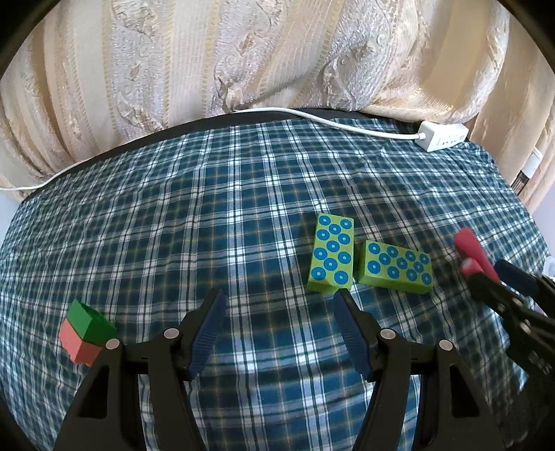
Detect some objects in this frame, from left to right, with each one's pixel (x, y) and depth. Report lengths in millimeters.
- green block: [331, 266]; 138 mm
- green block: [382, 265]; 137 mm
- white power strip: [438, 136]; 239 mm

